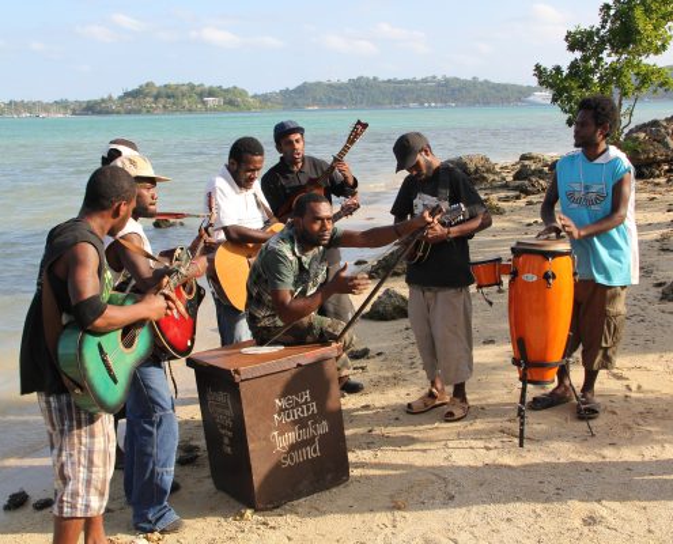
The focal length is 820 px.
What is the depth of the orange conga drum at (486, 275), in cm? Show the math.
Endpoints: (472, 273), (502, 273)
Real size ≈ 20.5 cm
Size in pixels = 502 - 472 = 30 px
Depth = focal length * real size / size in pixels = 820 * 20.5 / 30 = 560.3 cm
